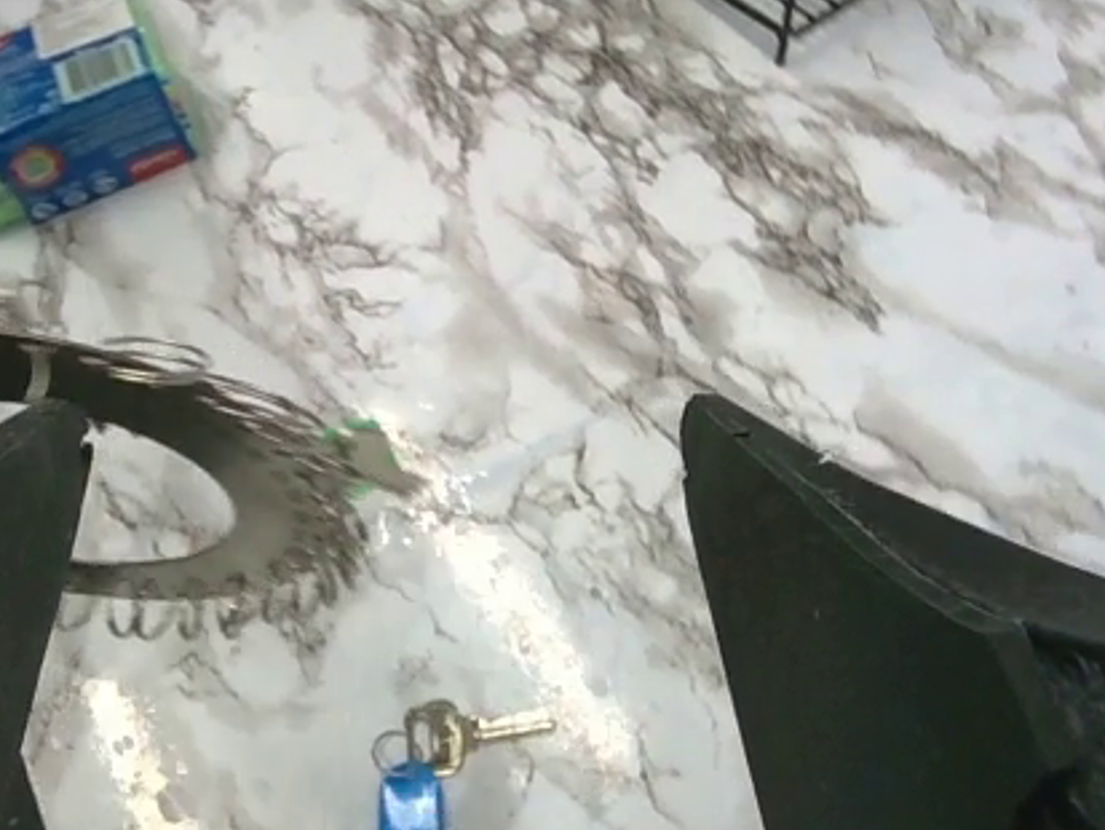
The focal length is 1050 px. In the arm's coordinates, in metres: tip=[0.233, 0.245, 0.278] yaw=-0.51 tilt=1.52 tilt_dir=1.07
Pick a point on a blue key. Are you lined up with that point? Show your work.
Blue key: at (416, 807)
Going straight down, the gripper lands at: (496, 799)
Gap right in the image ~ -0.027 m
Gap up in the image ~ -0.003 m
Image right, in the arm's axes = (cos(yaw), sin(yaw)) = (cos(-0.51), sin(-0.51)) = (0.873, -0.488)
Image up, in the arm's axes = (-sin(yaw), cos(yaw)) = (0.488, 0.873)
Move = gap right * image right + gap up * image up = -0.027 * (0.873, -0.488) + (-0.003) * (0.488, 0.873) = (-0.025, 0.011) m
Goal = tip + move = (0.233, 0.245) + (-0.025, 0.011) = (0.208, 0.256) m
Length of the move = sqrt((-0.025)**2 + 0.011**2) = 0.027 m
Lined up (within 0.02 m)? 0.027 >= 0.02, so no
